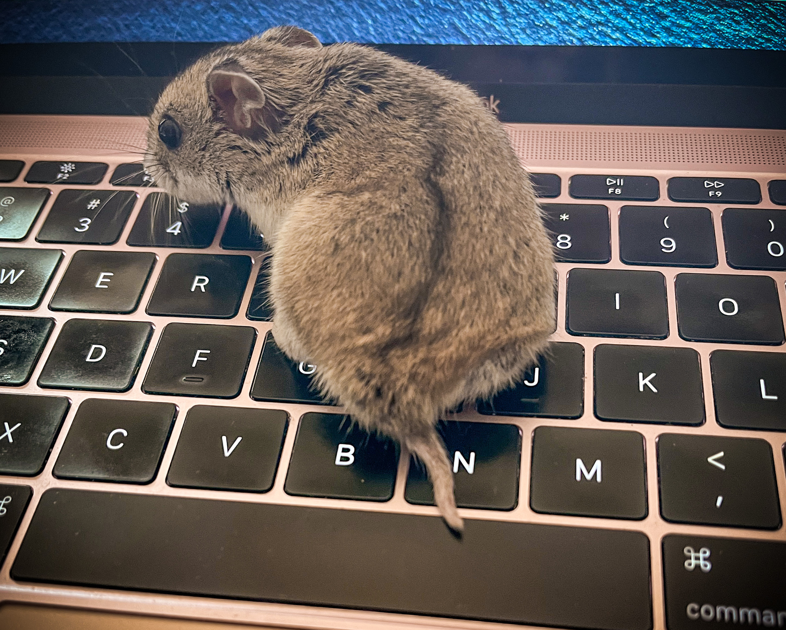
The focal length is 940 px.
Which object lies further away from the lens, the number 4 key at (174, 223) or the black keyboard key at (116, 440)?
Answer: Looking at the number 4 key at (174, 223) and the black keyboard key at (116, 440), the one further back is the number 4 key.
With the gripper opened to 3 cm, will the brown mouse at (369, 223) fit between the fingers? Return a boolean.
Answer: False
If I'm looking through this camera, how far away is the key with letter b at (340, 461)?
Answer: The distance between the lens and the key with letter b at (340, 461) is 14.6 cm.
